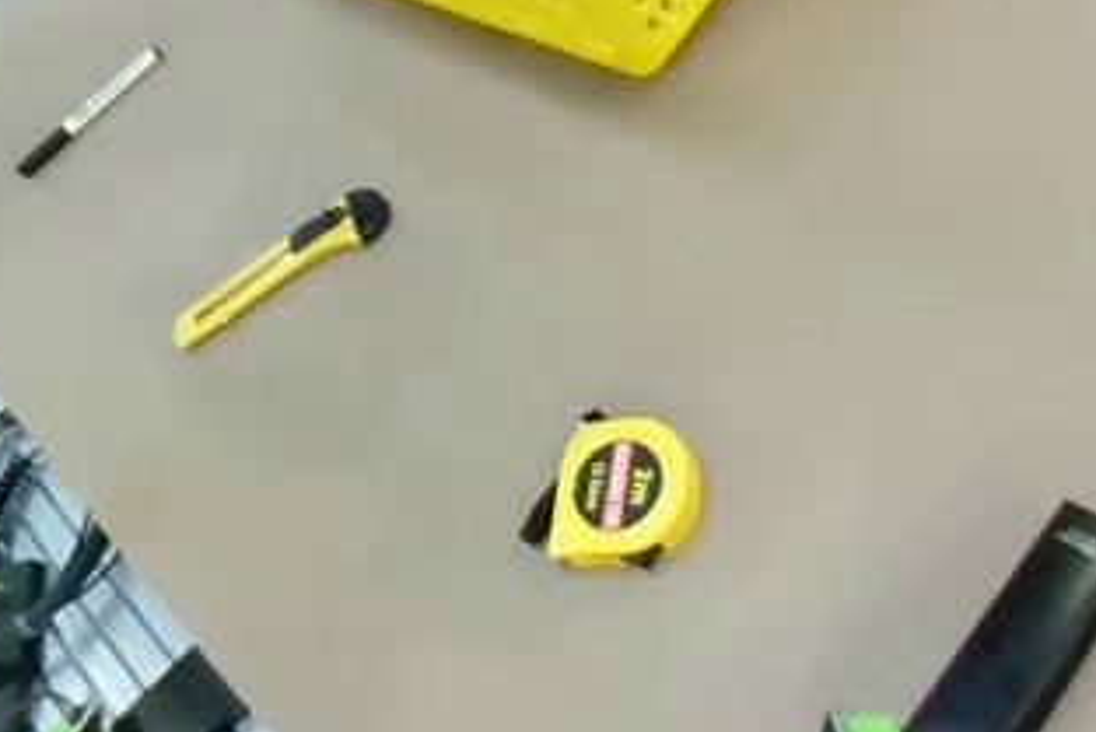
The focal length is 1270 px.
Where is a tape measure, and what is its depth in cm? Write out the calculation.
Location: (618, 502)
Opposite edges: (589, 564), (662, 425)
Span in the image = sqrt((662 - 589)**2 + (564 - 425)**2) = 157 px
Physical span ~ 6.3 cm
Distance from the camera = focal length * physical span / span in the image = 1270 * 6.3 / 157 = 51.0 cm
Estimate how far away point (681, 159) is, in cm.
58.9
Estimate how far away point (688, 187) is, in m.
0.579
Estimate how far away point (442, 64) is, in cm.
70.6
